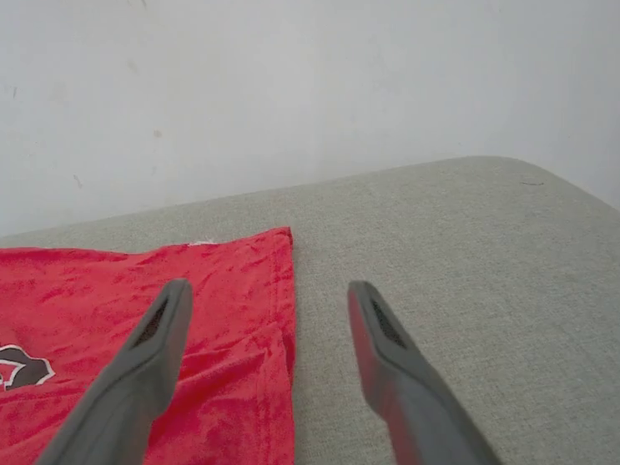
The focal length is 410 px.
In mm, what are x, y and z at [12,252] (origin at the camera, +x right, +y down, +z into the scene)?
(-251, 17, 322)

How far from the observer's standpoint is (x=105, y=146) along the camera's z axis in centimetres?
52.9

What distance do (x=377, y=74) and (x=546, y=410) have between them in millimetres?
461

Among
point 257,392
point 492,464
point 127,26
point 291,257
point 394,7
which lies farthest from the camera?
point 394,7

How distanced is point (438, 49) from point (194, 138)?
1.140 feet

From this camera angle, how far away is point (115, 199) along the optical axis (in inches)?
22.46

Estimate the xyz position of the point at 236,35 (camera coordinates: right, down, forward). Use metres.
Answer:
(-0.090, -0.240, 0.496)

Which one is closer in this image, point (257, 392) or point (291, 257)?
point (257, 392)

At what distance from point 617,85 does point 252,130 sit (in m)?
0.56

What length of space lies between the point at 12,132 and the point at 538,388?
60.7cm

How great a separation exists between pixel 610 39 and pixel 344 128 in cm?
39.9

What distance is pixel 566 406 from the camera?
22.0 cm

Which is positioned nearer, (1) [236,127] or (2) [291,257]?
(2) [291,257]

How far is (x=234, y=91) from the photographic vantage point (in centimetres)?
53.2

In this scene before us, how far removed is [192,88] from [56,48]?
16.3 cm

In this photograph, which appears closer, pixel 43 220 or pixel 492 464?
pixel 492 464

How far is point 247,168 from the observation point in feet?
1.95

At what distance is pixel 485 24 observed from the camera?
0.56 m

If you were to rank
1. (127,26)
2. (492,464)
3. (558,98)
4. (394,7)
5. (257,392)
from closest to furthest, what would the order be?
(492,464)
(257,392)
(127,26)
(394,7)
(558,98)

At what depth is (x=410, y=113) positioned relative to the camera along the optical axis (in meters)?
0.60

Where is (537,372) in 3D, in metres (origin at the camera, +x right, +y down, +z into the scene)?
(0.125, 0.077, 0.236)

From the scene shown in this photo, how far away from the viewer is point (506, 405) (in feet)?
0.72

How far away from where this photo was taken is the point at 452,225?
1.198 feet
